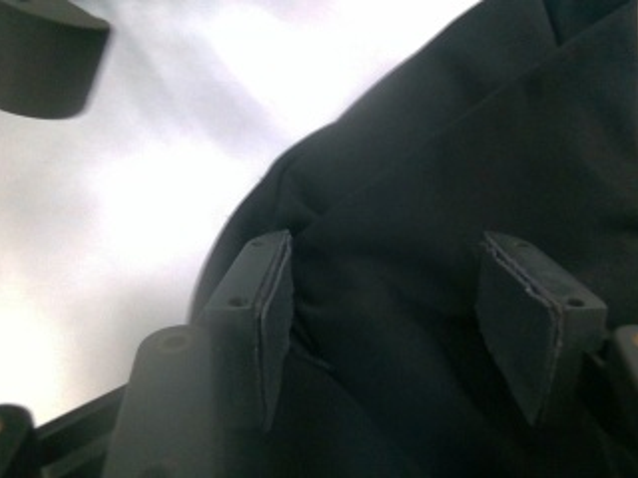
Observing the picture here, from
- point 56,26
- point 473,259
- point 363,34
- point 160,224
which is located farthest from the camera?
point 363,34

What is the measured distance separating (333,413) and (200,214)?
0.077 meters

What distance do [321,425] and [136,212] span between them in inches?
3.56

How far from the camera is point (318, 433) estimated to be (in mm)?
83

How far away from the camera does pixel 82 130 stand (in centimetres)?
15.7

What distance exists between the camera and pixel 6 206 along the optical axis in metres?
0.142

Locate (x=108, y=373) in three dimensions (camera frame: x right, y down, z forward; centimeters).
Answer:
(-5.3, 3.4, 11.3)

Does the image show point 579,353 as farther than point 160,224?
No

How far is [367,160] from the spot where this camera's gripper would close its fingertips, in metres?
0.030

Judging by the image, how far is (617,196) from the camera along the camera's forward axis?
9.9cm

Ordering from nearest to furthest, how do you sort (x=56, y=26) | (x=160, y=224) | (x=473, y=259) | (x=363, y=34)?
1. (x=56, y=26)
2. (x=473, y=259)
3. (x=160, y=224)
4. (x=363, y=34)

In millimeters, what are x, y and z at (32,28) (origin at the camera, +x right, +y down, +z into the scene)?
(-39, -29, 61)

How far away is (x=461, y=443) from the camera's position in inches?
3.04

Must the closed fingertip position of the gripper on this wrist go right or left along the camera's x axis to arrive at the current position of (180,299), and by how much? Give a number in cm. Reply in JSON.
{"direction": "left", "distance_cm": 5.4}

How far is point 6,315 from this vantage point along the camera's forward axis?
12.2cm

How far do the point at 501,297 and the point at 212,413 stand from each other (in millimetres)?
56

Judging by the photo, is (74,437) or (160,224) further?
(160,224)

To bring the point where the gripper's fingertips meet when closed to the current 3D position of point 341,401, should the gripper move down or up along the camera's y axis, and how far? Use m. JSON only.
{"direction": "down", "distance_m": 0.024}

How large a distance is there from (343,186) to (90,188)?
87mm

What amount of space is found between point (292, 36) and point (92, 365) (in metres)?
0.141

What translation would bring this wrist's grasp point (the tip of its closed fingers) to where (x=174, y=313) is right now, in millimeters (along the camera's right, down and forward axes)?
(-55, 12, 8)

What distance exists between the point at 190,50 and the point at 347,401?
0.153 metres

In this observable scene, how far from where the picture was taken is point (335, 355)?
90 millimetres

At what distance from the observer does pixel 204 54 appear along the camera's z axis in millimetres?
176

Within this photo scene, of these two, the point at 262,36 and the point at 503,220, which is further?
the point at 262,36

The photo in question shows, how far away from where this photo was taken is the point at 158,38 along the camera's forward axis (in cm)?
18.2

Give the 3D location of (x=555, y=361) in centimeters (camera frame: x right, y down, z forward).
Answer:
(3.6, 1.9, 6.4)
